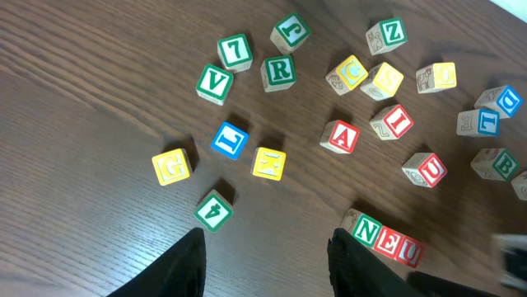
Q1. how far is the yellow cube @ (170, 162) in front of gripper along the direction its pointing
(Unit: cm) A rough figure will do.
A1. 16 cm

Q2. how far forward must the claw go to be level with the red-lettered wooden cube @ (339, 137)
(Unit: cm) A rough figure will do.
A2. 20 cm

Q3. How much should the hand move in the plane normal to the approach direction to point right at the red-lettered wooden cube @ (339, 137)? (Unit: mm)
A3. right by 82 mm / down by 45 mm

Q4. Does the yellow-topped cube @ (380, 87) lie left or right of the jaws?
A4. right

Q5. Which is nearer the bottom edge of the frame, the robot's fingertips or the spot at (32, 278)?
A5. the spot at (32, 278)

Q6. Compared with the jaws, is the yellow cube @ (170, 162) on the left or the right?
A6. left

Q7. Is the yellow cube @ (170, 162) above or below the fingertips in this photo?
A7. above

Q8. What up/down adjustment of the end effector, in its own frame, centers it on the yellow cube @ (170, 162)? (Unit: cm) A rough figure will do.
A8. down by 6 cm

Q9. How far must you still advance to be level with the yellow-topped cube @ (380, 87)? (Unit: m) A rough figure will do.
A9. 0.23 m

